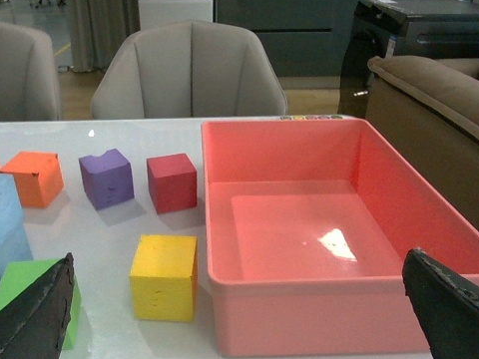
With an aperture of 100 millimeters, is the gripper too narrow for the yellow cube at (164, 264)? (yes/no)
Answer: No
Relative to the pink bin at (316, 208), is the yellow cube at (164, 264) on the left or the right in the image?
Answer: Left
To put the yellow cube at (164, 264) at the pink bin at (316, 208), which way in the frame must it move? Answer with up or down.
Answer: Up
